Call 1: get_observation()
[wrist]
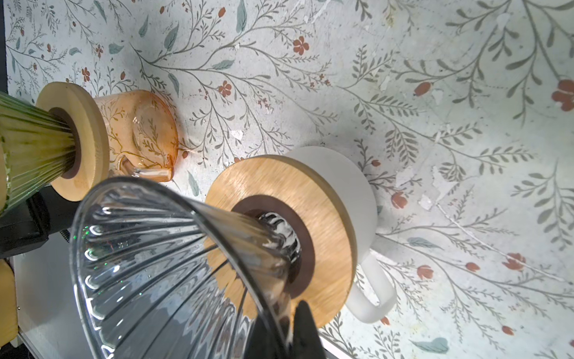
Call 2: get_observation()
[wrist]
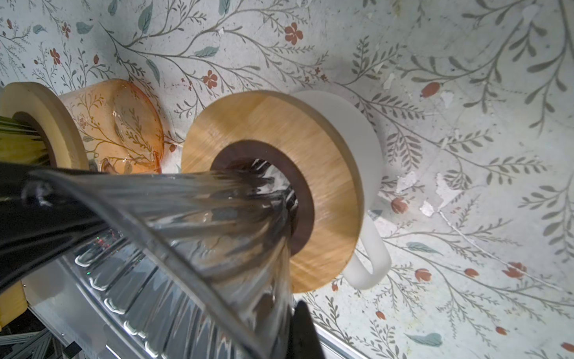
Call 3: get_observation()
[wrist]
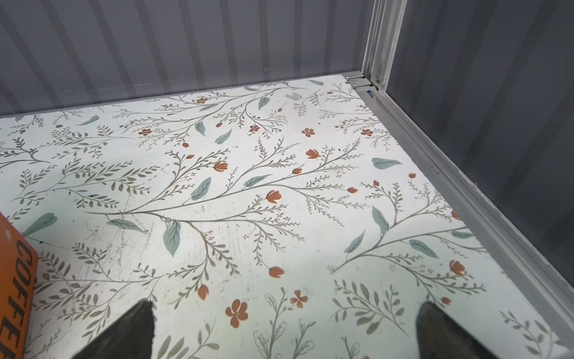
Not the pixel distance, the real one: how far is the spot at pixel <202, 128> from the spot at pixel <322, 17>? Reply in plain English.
The distance separating the spot at pixel <202, 128> and the spot at pixel <322, 17> is roughly 10 in.

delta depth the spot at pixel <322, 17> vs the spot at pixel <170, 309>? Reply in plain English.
The camera's distance to the spot at pixel <322, 17> is greater than its distance to the spot at pixel <170, 309> by 9 in.

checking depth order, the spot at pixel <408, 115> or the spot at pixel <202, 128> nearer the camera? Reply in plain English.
Weighing the spot at pixel <408, 115> against the spot at pixel <202, 128> for camera distance, the nearer is the spot at pixel <202, 128>.

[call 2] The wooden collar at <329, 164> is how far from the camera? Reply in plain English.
The wooden collar at <329, 164> sits 4 in from the camera.

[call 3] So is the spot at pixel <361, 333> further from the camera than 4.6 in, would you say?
Yes

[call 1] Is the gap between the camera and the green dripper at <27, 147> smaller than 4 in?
No

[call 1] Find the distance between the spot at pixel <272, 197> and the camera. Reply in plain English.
The spot at pixel <272, 197> has a depth from the camera of 6 in.

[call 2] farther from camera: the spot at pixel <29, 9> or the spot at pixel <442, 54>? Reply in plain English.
As for the spot at pixel <29, 9> and the spot at pixel <442, 54>, the farther away is the spot at pixel <29, 9>.

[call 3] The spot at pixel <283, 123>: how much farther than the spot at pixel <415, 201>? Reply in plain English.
With the spot at pixel <415, 201> set to zero depth, the spot at pixel <283, 123> sits at 4 in.

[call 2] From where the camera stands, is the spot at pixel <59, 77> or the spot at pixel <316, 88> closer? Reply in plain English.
Comparing the spot at pixel <59, 77> and the spot at pixel <316, 88>, the smaller distance from the camera belongs to the spot at pixel <316, 88>.

